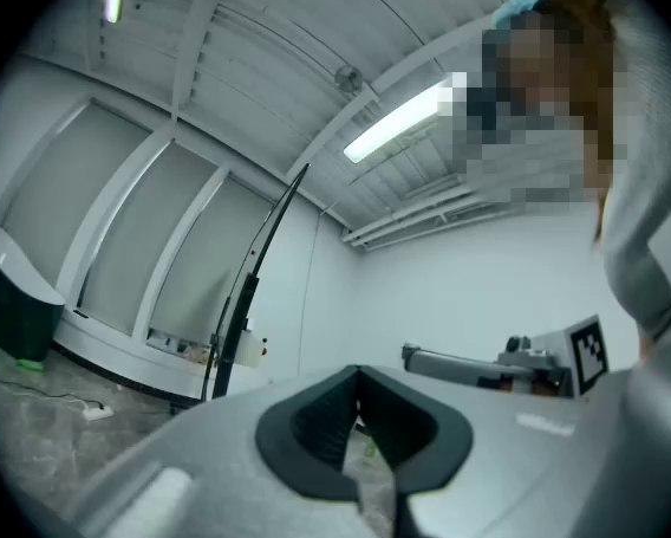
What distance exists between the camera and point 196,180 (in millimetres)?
1591

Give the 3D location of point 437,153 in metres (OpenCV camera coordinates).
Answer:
(0.925, -1.098, 1.355)

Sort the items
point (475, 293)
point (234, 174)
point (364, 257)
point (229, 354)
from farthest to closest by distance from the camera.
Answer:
point (364, 257) > point (234, 174) > point (475, 293) > point (229, 354)

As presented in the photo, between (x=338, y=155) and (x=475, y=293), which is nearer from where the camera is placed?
(x=475, y=293)

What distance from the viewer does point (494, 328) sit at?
1.049 meters

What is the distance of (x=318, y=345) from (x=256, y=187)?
2.058m

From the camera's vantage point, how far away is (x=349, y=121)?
1351 millimetres

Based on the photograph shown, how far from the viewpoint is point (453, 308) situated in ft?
4.592

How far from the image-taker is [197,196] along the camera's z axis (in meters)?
1.483

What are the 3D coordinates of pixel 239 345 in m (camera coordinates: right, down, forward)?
(-0.269, 0.208, 0.439)

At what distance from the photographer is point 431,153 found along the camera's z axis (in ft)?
4.536

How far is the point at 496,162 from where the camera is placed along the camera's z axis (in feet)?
3.445

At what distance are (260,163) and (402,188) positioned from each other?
1625 millimetres

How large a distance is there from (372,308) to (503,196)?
6.064ft

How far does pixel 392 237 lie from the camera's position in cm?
236.4

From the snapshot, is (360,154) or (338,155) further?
(338,155)

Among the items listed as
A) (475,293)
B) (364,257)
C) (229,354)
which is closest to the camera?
(229,354)

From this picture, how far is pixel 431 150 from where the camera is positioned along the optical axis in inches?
53.61

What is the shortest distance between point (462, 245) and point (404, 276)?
0.725 meters

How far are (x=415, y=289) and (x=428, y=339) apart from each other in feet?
1.868

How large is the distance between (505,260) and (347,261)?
189.6 centimetres

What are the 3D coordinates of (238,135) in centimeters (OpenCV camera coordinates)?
(-109.3, -148.1, 161.8)

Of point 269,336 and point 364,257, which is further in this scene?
point 364,257
